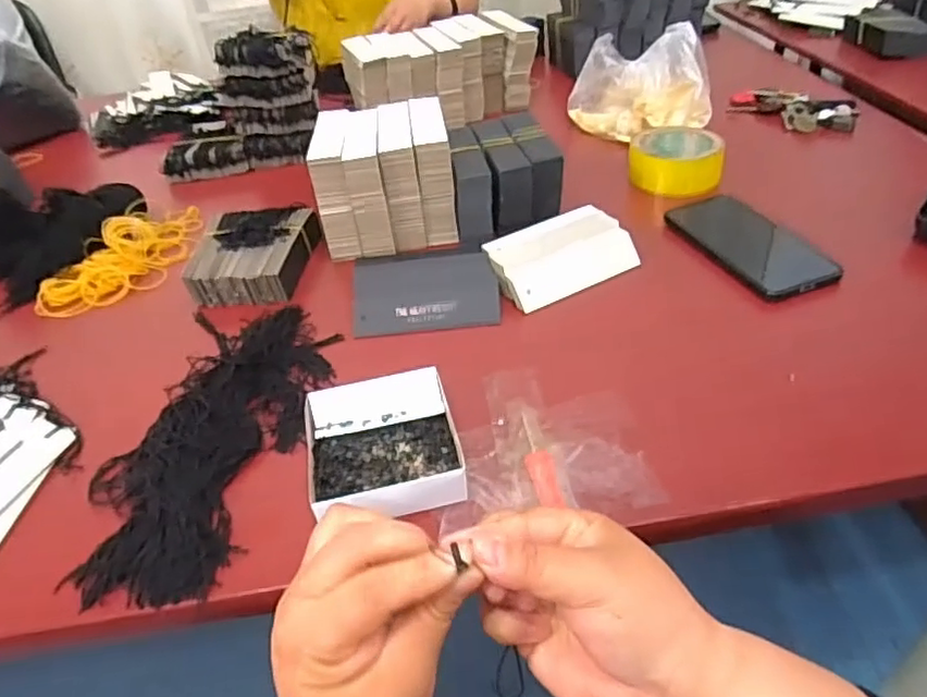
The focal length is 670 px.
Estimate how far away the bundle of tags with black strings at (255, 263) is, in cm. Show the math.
Edges: (190, 256), (310, 256)
Real span ≈ 12.1 cm
Span in the image = 310 − 190 = 120 px
Depth = focal length × real span / span in the image = 670 × 12.1 / 120 = 67.6 cm
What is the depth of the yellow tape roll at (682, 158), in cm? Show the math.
Edges: (628, 161), (725, 161)
Real span ≈ 10.7 cm
Span in the image = 725 − 628 = 97 px
Depth = focal length × real span / span in the image = 670 × 10.7 / 97 = 73.9 cm
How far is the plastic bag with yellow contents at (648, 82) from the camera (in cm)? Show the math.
Edges: (566, 105), (712, 105)
Real span ≈ 17.9 cm
Span in the image = 712 − 566 = 146 px
Depth = focal length × real span / span in the image = 670 × 17.9 / 146 = 82.1 cm
